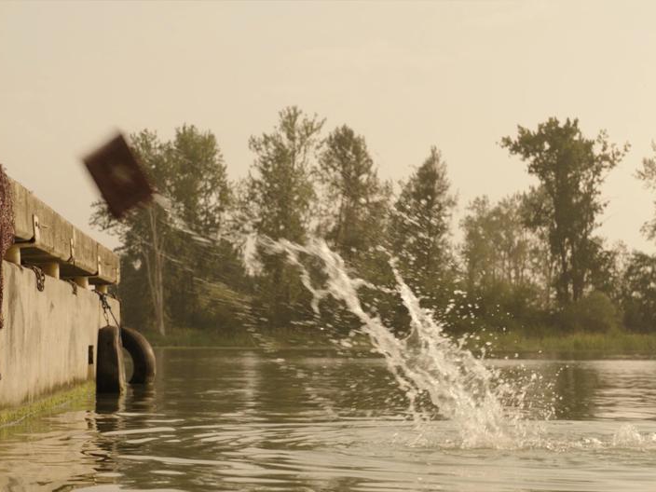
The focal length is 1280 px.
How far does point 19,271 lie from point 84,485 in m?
5.69

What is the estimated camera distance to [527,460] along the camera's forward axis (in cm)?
978

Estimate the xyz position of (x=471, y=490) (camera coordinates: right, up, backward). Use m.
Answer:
(0.88, -1.50, -7.85)

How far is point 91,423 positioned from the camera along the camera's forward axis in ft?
42.5

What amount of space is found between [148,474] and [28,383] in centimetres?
572

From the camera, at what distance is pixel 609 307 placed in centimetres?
7084

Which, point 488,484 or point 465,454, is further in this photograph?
point 465,454

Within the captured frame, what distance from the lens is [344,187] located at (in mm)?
75234

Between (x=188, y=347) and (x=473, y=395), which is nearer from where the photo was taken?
(x=473, y=395)

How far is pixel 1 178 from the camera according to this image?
11.6 meters

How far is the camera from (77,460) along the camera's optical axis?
9.29 m

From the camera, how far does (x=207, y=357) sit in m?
43.5

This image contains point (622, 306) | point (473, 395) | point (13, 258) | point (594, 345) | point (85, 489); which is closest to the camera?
point (85, 489)

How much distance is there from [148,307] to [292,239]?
11.2 metres

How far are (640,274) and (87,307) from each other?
205 feet

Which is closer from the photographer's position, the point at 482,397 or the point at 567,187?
the point at 482,397

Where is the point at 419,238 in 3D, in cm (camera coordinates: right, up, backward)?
(459, 40, -6410)

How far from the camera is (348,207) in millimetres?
74053

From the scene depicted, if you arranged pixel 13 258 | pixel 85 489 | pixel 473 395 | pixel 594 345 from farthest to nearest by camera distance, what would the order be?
pixel 594 345 → pixel 473 395 → pixel 13 258 → pixel 85 489

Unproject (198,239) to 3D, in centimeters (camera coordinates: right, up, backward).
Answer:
(-803, 37, -7876)

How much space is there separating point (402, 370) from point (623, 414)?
15.3 metres

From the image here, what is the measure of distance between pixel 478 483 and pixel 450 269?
210ft

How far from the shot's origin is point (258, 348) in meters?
58.0
